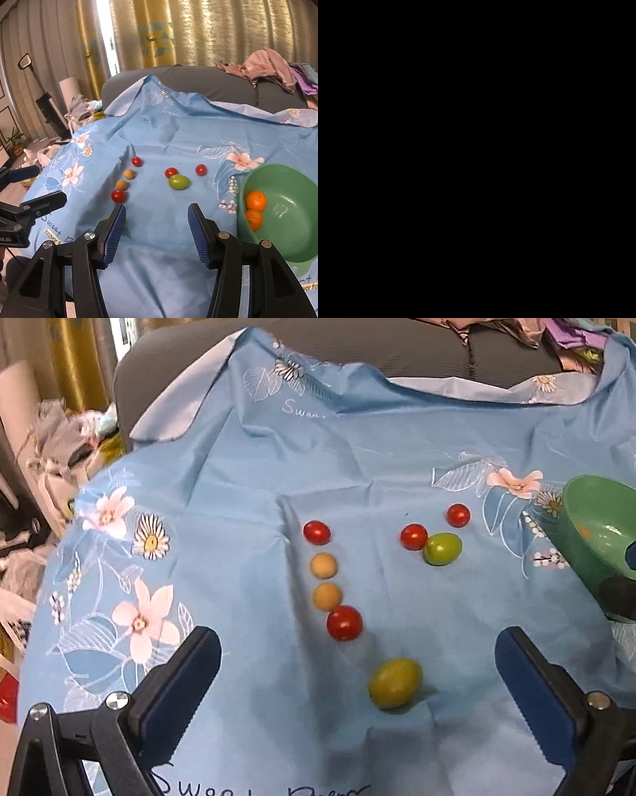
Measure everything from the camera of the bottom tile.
Tell me how wide the green fruit at (442, 549) is. Give it in cm. Reply in plain English. In reality, the green fruit at (442, 549) is 4.2 cm wide.
What's the distance from my viewpoint to the blue floral cloth at (361, 462) (cm)? Reply in plain English. The depth of the blue floral cloth at (361, 462) is 45.6 cm.
The yellow-green fruit at (395, 682) — depth (cm)? Reply in plain English. Seen from the camera, the yellow-green fruit at (395, 682) lies at a depth of 22.2 cm.
